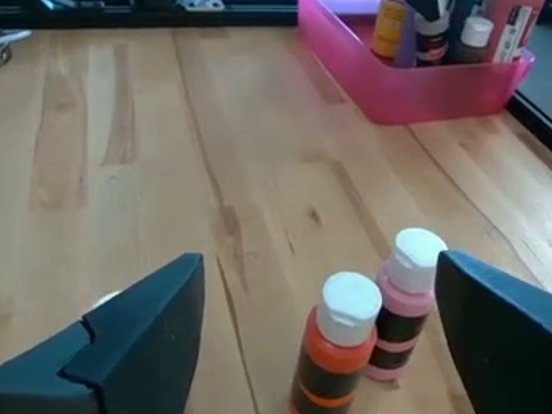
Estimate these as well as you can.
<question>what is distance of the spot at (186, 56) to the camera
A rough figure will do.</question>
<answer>The camera sees the spot at (186, 56) at a depth of 603 mm.</answer>
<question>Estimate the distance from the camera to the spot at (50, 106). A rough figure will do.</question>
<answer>The camera is separated from the spot at (50, 106) by 499 mm.</answer>
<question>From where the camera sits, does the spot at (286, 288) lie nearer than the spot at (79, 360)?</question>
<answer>No.</answer>
